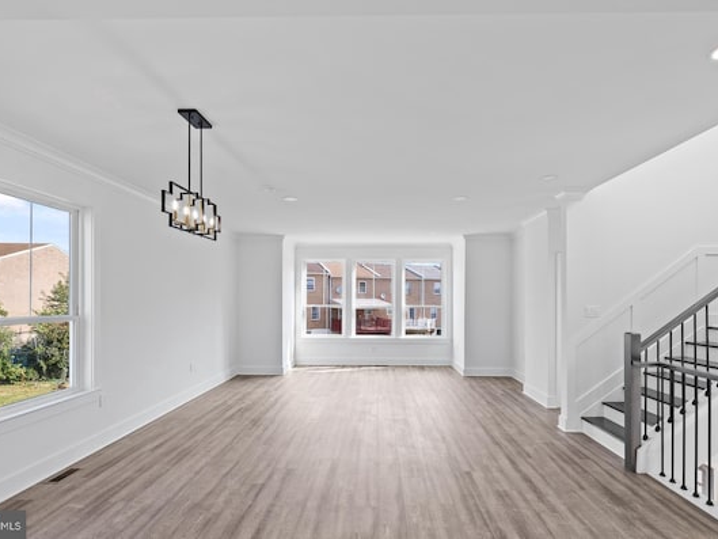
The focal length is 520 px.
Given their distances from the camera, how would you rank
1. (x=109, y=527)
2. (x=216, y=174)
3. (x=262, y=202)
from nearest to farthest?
(x=109, y=527) → (x=216, y=174) → (x=262, y=202)

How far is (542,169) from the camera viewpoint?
4492 millimetres

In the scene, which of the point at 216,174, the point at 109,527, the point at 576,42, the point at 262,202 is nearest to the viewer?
the point at 576,42

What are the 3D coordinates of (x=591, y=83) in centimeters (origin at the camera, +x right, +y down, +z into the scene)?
(122, -98, 268)

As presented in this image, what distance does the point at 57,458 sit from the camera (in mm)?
4242

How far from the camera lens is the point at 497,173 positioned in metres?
4.65

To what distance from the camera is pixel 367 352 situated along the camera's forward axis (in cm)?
1059

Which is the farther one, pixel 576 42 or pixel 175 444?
pixel 175 444

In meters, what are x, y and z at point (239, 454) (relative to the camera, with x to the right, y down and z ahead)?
(-1.08, 1.67, 4.71)

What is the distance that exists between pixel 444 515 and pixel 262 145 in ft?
9.43

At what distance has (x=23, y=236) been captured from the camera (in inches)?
161

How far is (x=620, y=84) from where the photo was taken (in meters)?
2.69

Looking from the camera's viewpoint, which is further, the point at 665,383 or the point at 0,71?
the point at 665,383

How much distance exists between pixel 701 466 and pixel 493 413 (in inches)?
84.8

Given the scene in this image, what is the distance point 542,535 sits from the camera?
10.00 feet

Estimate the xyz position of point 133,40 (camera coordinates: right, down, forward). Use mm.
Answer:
(-982, -1001, 2286)

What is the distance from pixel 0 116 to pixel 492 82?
3.02 meters

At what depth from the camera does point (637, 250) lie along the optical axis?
17.9 feet

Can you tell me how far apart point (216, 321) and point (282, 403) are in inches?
81.9

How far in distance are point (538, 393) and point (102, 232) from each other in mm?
5677

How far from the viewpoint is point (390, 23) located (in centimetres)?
213

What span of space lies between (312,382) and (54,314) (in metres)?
4.70
